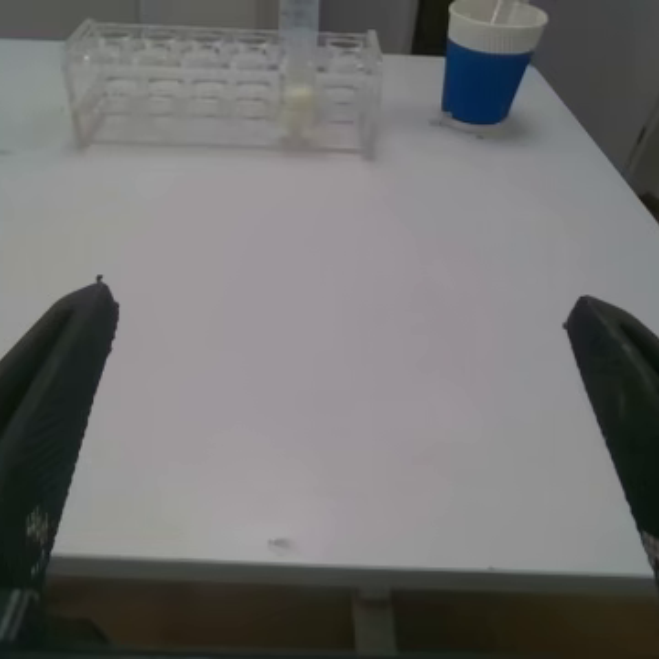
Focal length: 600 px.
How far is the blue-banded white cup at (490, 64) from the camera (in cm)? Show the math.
Actual size ~ 6.3 cm
Opposite edges: (447, 61), (526, 67)
Size in pixels = sqrt((526 - 447)**2 + (67 - 61)**2) = 79 px
Depth = focal length * actual size / size in pixels = 600 * 6.3 / 79 = 47.8 cm
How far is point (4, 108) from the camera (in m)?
0.52
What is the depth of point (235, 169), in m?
0.45
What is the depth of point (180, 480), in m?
0.26
